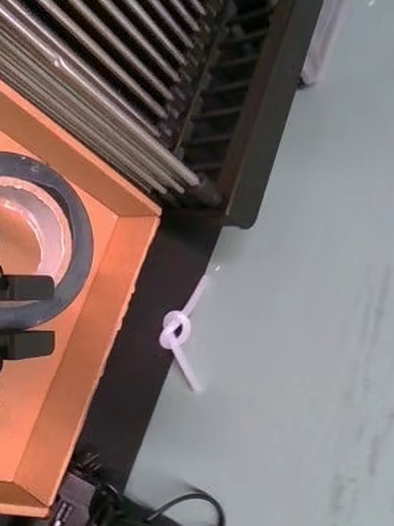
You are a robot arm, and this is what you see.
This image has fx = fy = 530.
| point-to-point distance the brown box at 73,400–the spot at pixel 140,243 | 4.3 inches. |
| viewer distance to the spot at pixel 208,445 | 14.3 inches. |
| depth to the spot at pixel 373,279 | 14.0 inches. |
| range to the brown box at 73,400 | 12.5 inches. |
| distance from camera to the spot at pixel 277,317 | 15.2 inches. |
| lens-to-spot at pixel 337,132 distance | 17.6 inches. |
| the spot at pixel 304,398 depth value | 13.4 inches. |
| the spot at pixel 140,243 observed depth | 13.7 inches. |
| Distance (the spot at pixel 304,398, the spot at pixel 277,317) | 2.7 inches. |
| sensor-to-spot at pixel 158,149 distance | 11.5 inches. |
